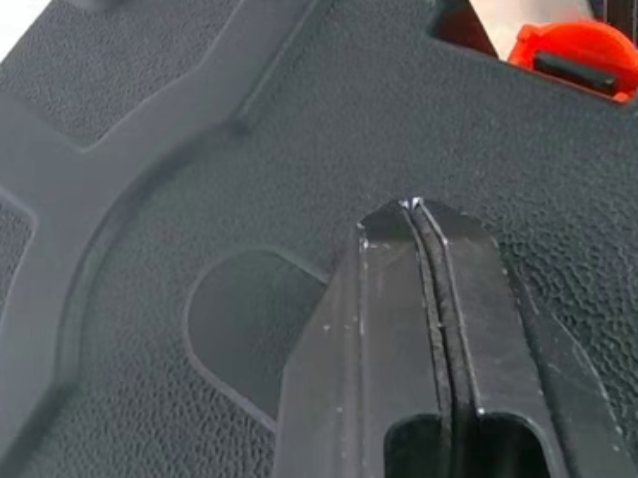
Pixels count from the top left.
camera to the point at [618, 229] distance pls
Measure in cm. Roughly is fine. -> Roughly 10 cm.
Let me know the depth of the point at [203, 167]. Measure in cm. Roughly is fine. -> I'd estimate 13 cm.
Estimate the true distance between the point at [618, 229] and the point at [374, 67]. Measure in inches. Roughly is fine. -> 2 in or so.
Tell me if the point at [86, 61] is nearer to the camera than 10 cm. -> no
